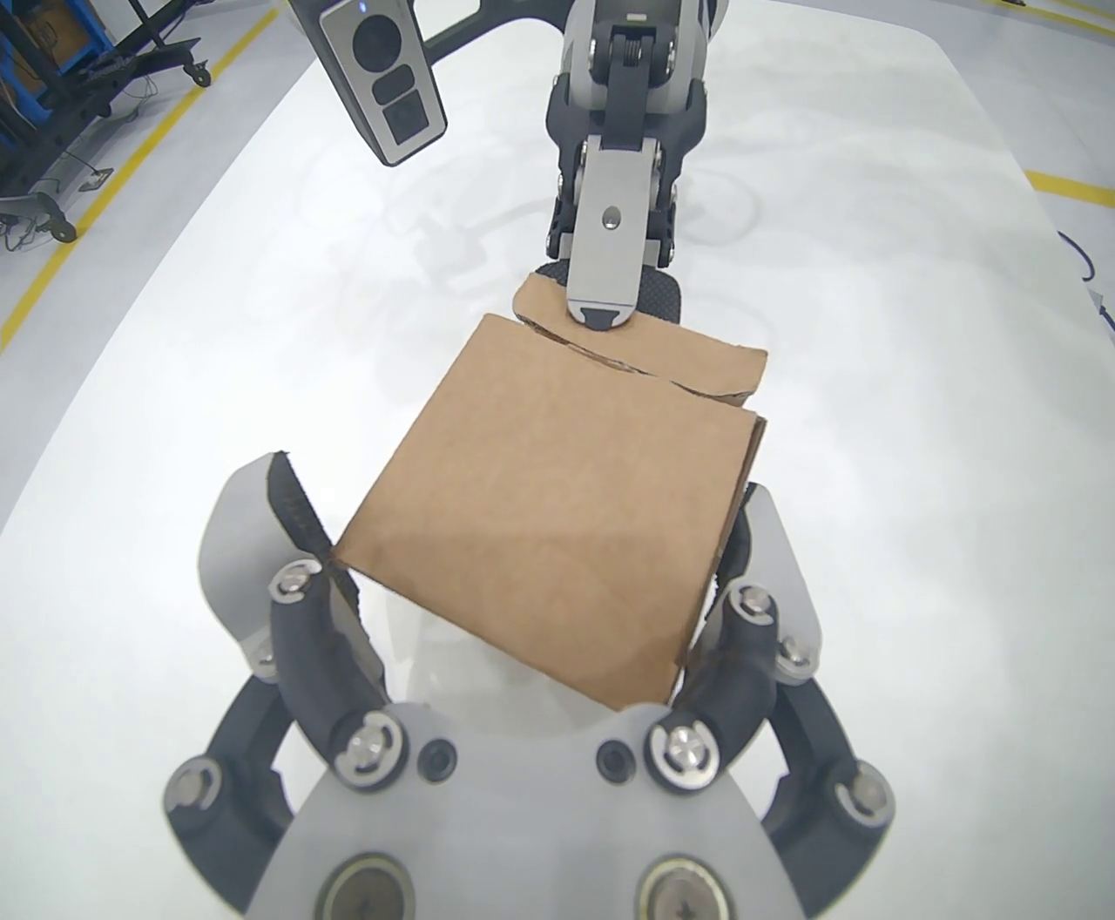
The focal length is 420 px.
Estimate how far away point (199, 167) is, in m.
1.380
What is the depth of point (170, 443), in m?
0.201
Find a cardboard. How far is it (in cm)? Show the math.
Position in the image: (559, 499)
Endpoints: (432, 397), (722, 549)
Apparent size = sqrt((722 - 432)^2 + (549 - 397)^2) = 327 px
Physical size: about 8.3 cm
Distance from the camera = focal length * physical size / apparent size = 420 * 8.3 / 327 = 10.7 cm
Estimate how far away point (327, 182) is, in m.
0.276
